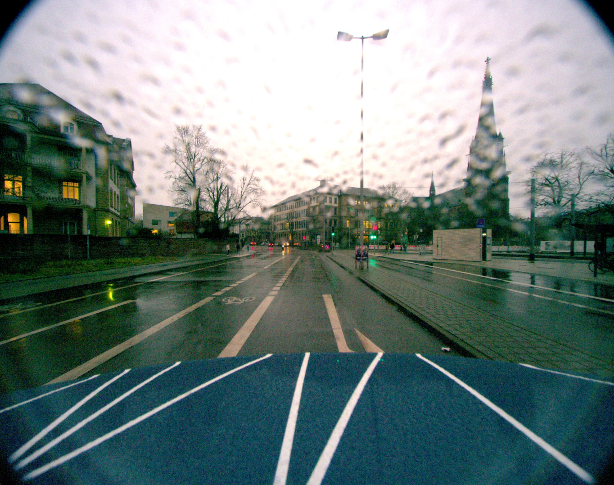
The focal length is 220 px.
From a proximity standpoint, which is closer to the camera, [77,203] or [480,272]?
[480,272]

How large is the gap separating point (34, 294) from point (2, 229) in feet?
107

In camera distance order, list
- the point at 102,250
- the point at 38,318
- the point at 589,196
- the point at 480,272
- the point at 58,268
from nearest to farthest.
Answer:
the point at 38,318 → the point at 58,268 → the point at 480,272 → the point at 102,250 → the point at 589,196

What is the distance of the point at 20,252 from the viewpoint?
711 inches

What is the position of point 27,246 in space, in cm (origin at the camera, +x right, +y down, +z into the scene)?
(-2381, 12, 1828)

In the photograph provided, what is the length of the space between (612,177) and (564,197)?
10940 mm

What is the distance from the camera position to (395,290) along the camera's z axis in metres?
6.78

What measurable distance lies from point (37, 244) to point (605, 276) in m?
39.2

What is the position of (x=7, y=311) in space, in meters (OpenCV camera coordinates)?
(-8.38, 1.85, 6.02)

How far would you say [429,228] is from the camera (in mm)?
69339

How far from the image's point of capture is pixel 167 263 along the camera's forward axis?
1730 centimetres

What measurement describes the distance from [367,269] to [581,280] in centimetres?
935

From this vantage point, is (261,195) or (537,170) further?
(537,170)

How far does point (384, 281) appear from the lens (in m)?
8.28

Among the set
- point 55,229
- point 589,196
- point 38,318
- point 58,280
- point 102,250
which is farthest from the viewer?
point 589,196

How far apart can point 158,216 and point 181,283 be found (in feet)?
271

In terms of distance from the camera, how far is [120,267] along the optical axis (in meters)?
14.0

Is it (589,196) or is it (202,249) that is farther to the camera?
(589,196)

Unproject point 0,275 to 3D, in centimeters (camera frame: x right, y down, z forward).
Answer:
(-1368, 137, 960)

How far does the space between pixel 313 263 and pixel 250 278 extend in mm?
7324

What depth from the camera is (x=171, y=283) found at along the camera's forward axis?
9.77m

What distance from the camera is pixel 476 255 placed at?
17.7 metres

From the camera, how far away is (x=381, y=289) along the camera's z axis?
23.0ft
